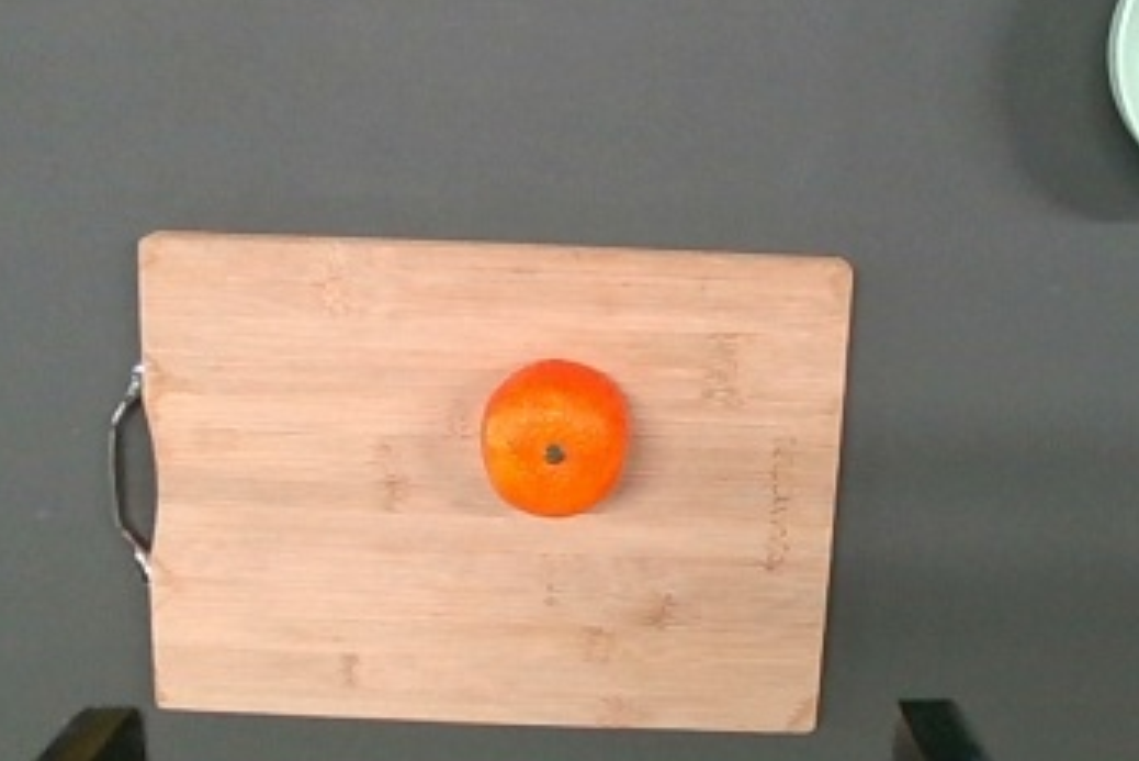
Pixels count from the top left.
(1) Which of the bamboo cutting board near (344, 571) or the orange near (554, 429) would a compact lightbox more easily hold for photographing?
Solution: The orange
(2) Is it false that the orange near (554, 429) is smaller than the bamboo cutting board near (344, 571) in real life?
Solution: No
